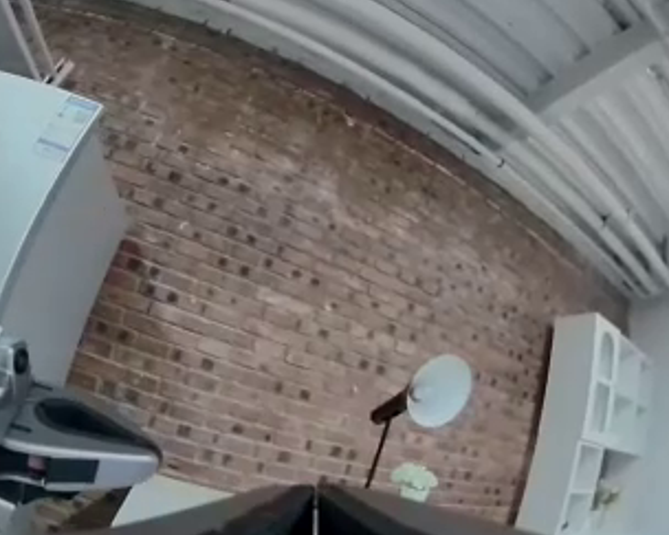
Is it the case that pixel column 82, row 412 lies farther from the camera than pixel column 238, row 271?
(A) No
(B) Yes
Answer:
(A)
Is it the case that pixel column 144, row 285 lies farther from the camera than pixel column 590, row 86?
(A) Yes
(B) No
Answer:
(B)
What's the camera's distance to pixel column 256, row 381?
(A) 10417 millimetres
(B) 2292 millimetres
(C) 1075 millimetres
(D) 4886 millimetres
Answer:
(C)
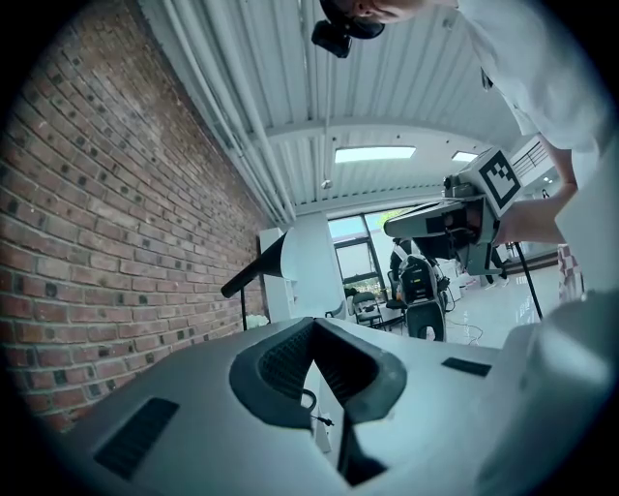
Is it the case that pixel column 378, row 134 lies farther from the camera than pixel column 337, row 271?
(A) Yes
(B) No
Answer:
(B)
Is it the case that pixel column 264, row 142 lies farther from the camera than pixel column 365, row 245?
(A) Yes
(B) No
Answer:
(B)
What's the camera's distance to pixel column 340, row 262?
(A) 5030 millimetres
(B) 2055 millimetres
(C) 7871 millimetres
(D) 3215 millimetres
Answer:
(D)
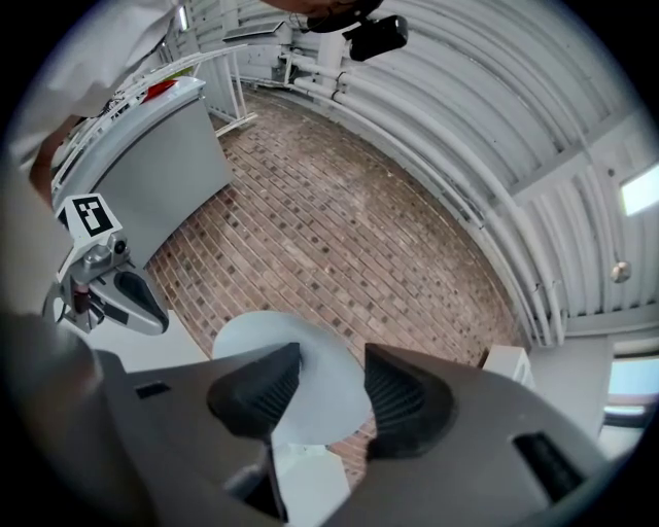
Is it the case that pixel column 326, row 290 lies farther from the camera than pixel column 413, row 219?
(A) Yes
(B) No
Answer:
(B)
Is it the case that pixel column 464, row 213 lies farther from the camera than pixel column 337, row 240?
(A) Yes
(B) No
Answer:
(A)
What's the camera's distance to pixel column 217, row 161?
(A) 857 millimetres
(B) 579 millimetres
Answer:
(B)
